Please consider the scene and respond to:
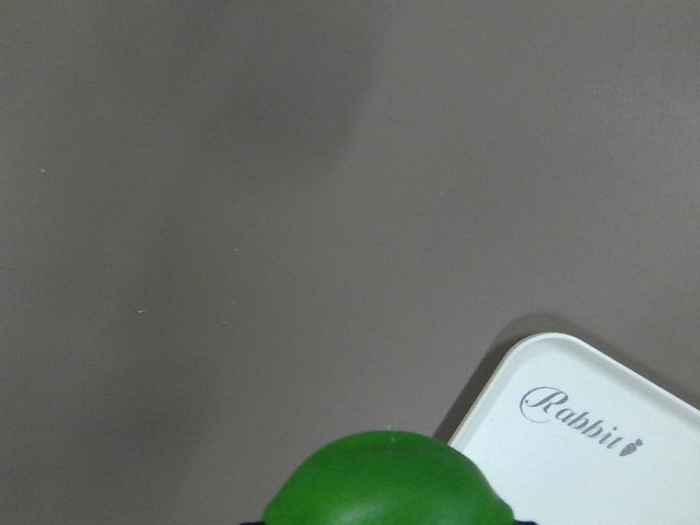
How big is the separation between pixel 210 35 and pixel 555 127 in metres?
0.217

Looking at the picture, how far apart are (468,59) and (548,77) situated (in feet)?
0.165

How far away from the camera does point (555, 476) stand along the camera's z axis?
1.125 ft

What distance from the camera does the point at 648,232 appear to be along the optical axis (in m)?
0.324

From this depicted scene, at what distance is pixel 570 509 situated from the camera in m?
0.346

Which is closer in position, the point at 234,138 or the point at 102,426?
the point at 234,138

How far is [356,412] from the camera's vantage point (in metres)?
0.338

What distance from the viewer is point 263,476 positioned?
34.4 cm

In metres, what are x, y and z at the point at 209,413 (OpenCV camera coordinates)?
(-0.094, 0.099, 0.338)

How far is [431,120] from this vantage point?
1.028ft

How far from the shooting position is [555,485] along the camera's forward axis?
1.127 ft

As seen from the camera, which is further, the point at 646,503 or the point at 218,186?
the point at 646,503

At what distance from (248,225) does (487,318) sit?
0.164 metres

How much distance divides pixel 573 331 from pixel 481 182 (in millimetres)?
115

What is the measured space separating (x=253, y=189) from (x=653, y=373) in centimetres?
28.8

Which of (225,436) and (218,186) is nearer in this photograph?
(218,186)

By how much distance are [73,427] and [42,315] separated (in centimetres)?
7.7

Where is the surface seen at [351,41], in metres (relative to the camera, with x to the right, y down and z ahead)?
(0.001, -0.135, 0.307)

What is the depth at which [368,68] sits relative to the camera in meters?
0.309

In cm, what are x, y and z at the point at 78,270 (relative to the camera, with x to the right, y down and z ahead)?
(-17.4, 0.3, 32.4)

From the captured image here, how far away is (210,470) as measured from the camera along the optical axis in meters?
0.343
